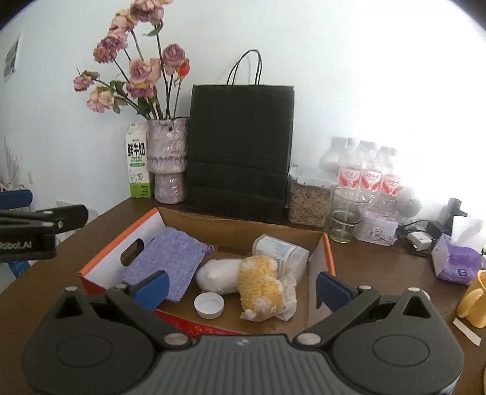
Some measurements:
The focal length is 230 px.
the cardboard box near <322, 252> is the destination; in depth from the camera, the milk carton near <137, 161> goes closer
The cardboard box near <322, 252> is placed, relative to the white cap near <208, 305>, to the right in this shot.
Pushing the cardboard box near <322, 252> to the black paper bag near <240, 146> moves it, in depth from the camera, farther
